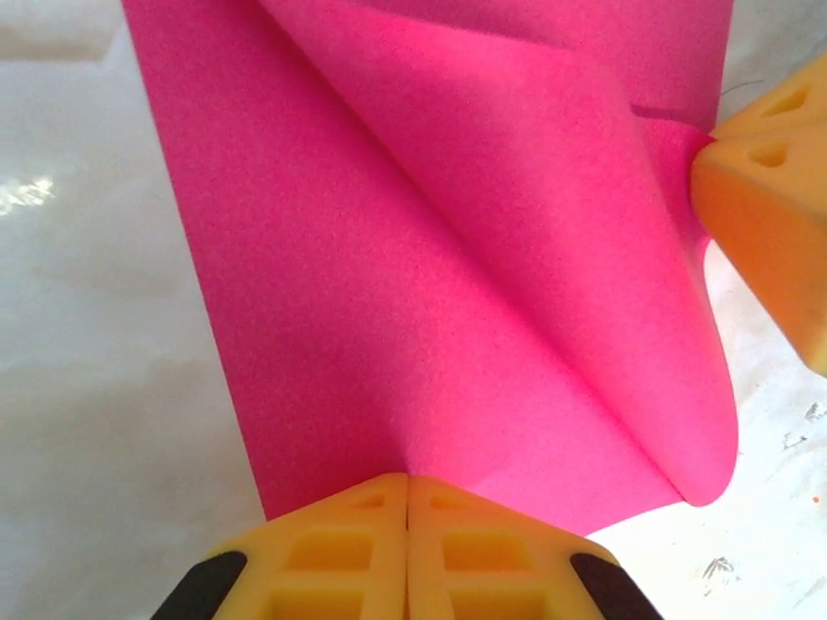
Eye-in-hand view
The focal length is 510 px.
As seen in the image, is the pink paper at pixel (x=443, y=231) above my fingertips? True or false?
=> true
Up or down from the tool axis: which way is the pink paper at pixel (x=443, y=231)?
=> up
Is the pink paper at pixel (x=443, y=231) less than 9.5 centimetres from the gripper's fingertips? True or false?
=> true
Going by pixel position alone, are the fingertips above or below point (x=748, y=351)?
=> below
